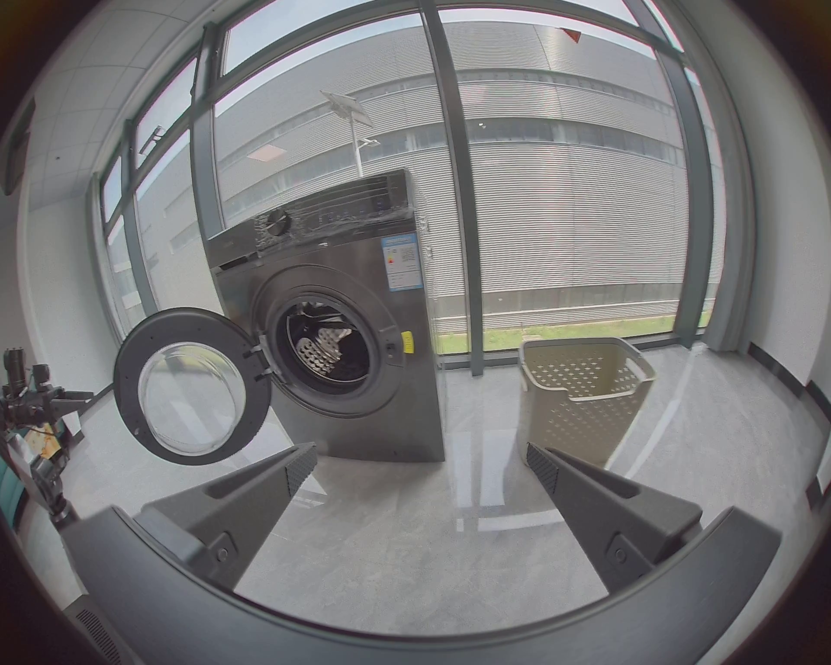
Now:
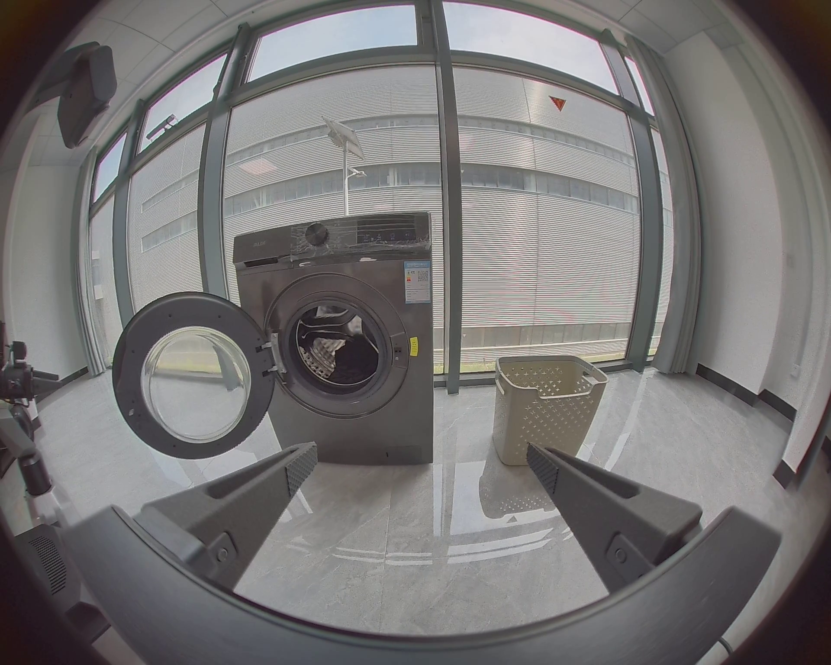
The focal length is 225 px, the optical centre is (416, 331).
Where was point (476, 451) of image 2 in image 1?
[496, 448]
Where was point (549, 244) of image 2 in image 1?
[582, 197]
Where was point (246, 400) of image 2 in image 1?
[240, 407]
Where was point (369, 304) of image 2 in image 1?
[350, 296]
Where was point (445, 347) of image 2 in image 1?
[467, 321]
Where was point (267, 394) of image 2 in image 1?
[265, 397]
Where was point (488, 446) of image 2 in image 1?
[513, 438]
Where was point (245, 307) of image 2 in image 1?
[228, 312]
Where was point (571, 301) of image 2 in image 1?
[613, 266]
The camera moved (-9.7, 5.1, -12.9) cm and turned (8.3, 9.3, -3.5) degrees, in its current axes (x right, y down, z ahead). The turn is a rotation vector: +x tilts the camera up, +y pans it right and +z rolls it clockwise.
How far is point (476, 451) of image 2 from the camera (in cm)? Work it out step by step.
Match in image 1: (496, 448)
Lens distortion: too large to triangulate
Estimated depth ≈ 81.4 cm
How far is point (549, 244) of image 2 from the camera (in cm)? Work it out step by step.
Match in image 1: (582, 197)
Lens distortion: too large to triangulate
Estimated depth ≈ 111.0 cm
